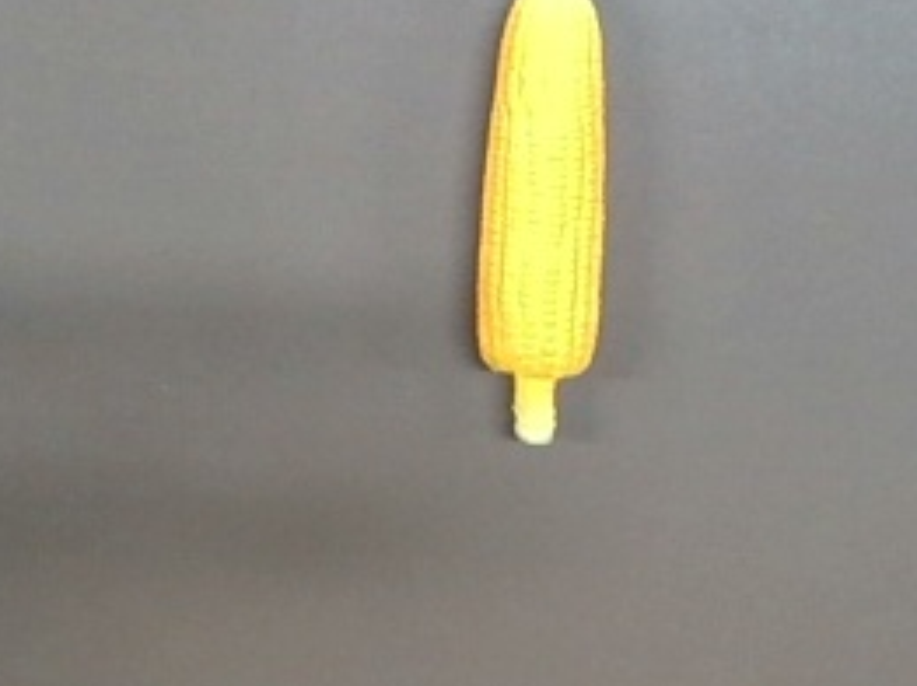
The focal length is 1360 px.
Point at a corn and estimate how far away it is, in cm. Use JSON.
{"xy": [544, 131], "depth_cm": 53.0}
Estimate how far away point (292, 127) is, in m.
0.57
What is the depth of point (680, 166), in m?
0.57
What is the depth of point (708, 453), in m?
0.59
